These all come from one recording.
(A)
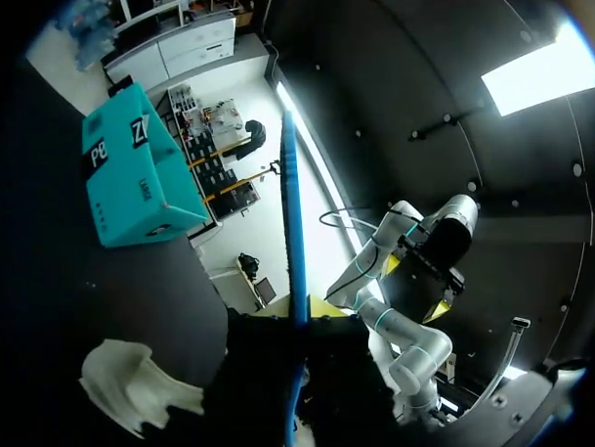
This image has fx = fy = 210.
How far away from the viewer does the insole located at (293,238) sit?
0.3 ft

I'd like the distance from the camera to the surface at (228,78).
9.5 ft

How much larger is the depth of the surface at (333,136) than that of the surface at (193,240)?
1.9 ft

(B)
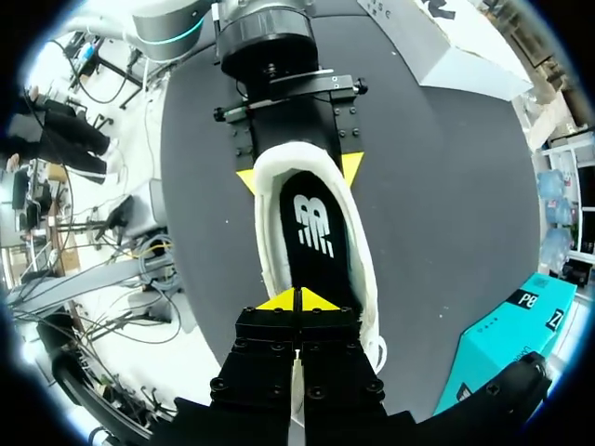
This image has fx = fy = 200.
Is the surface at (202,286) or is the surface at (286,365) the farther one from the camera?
The surface at (202,286)

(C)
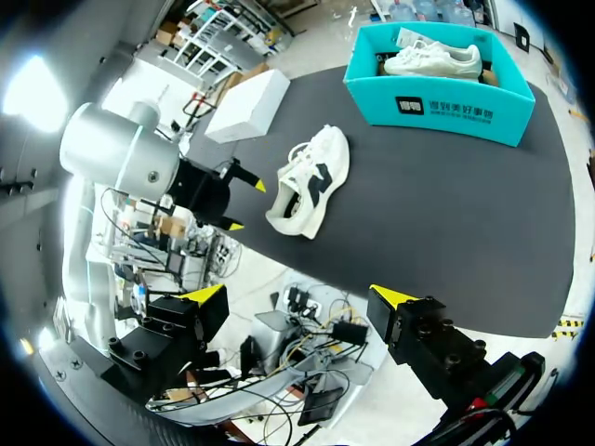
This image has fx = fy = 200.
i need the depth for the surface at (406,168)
1.2 ft

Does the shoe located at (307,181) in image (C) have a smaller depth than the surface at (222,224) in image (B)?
No

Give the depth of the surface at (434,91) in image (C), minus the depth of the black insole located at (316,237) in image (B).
0.2 ft

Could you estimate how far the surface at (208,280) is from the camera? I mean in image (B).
0.8 ft

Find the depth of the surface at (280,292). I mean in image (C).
4.2 ft

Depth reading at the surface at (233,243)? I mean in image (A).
9.9 ft

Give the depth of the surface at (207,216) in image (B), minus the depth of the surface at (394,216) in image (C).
-0.5 ft

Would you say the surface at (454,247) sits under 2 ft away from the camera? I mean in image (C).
Yes

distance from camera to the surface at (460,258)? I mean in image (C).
0.9 ft

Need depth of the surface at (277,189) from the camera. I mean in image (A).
10.7 ft

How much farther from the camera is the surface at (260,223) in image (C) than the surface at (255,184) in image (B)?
1.5 ft

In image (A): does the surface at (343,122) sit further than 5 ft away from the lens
Yes

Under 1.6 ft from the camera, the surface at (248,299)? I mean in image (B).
Yes

